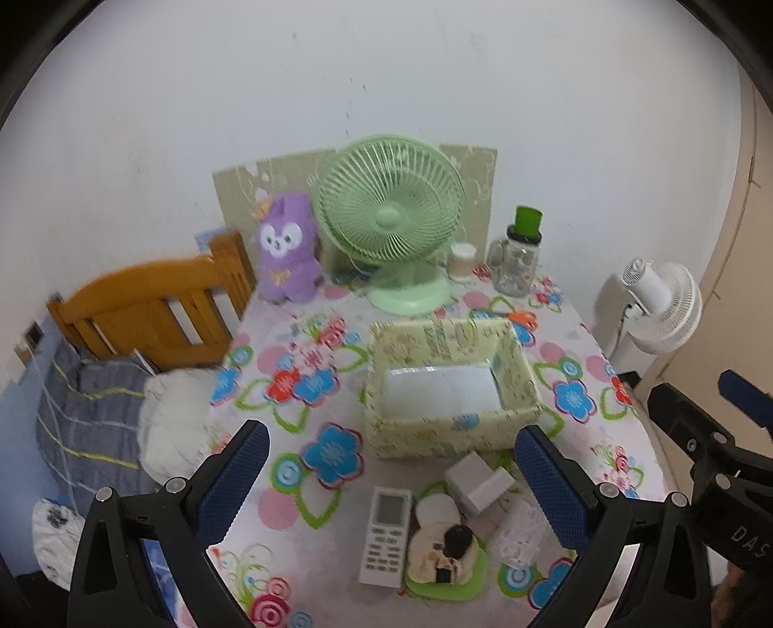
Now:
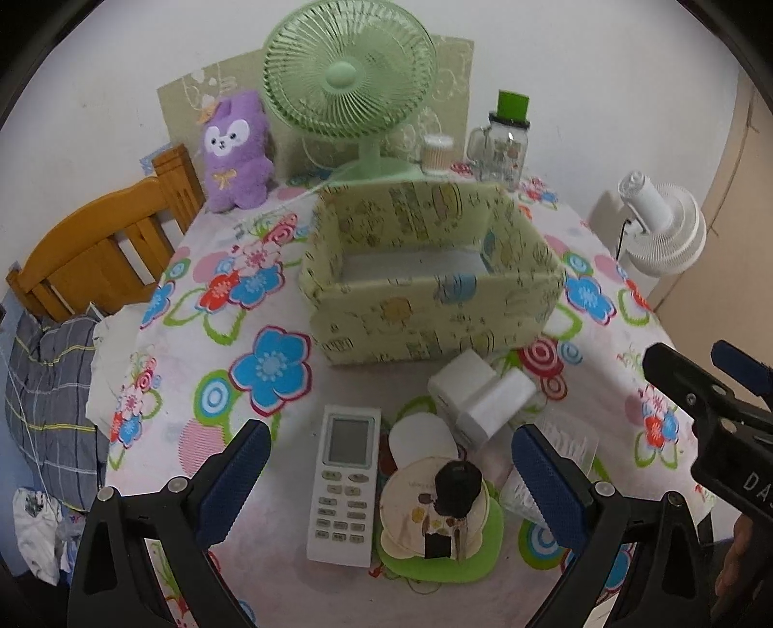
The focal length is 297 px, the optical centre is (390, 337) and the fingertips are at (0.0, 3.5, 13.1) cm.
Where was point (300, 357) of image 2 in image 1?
[354, 449]
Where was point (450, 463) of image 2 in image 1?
[454, 526]
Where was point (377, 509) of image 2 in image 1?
[406, 552]
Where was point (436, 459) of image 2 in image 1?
[446, 523]
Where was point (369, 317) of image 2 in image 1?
[409, 436]
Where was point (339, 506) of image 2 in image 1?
[382, 550]
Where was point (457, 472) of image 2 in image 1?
[458, 532]
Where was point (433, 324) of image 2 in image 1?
[449, 440]
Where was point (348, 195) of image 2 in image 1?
[392, 330]
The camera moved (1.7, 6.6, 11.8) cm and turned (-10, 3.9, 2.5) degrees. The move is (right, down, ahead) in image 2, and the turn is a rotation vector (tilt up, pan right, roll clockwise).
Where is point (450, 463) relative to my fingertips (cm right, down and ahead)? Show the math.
Match in image 1: (454, 526)
Lens distortion: too large to triangulate
Depth ≈ 18.1 cm
Right of the camera ≈ 4.0 cm
Down from the camera ≈ 8.3 cm
From the fingertips = (right, down, depth) − fingertips = (4.0, 8.3, 18.1) − (0.0, 3.5, 13.1) = (4.0, 4.8, 5.0) cm
Would closing now pinch that exact spot? no
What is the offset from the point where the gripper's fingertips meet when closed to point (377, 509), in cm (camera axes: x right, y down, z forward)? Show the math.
Match in image 1: (406, 552)
Lens distortion: too large to triangulate
Depth ≈ 18.5 cm
Right of the camera ≈ -0.9 cm
Down from the camera ≈ 12.2 cm
From the fingertips = (right, down, depth) − fingertips = (-0.9, 12.2, 18.5) − (0.0, 3.5, 13.1) = (-0.9, 8.7, 5.4) cm
Would closing now pinch that exact spot? no
